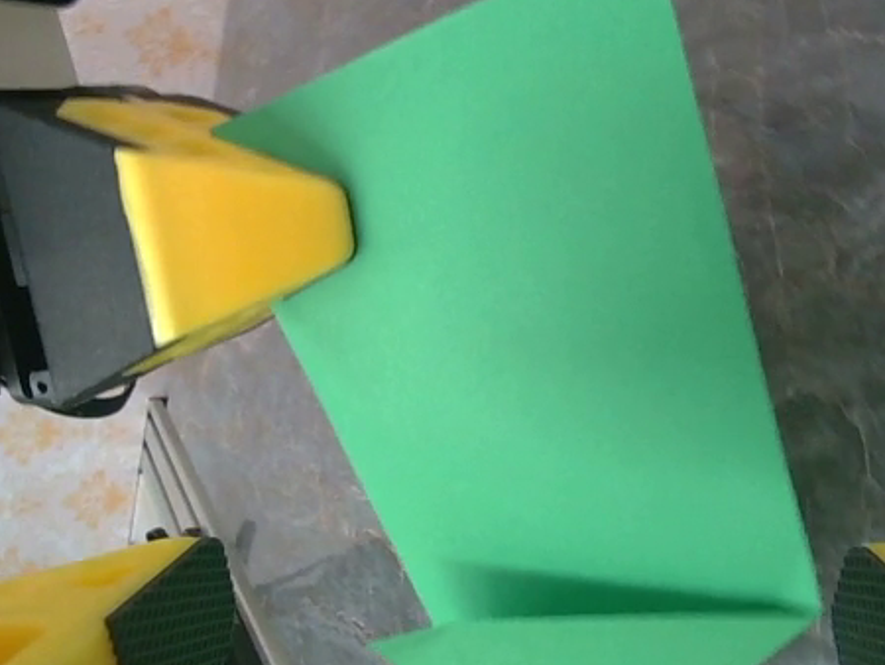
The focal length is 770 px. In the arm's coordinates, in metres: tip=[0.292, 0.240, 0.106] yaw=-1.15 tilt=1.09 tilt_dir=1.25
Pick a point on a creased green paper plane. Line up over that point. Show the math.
Creased green paper plane: pixel (530, 357)
Going straight down, the gripper lands at: (776, 542)
Error right in the picture ≈ -0.029 m
Error up in the picture ≈ 0.030 m
Picture right, in the arm's axes = (cos(yaw), sin(yaw)) = (cos(-1.15), sin(-1.15)) = (0.408, -0.913)
Picture up, in the arm's axes = (-sin(yaw), cos(yaw)) = (0.913, 0.408)
Move = error right × picture right + error up × picture up = -0.029 × (0.408, -0.913) + 0.030 × (0.913, 0.408) = (0.016, 0.039) m
Goal = tip + move = (0.292, 0.240) + (0.016, 0.039) = (0.308, 0.279) m
Distance to move = √(0.016² + 0.039²) = 0.042 m
Lined up to begin with (within 0.02 m)? 0.042 ≥ 0.02, so no
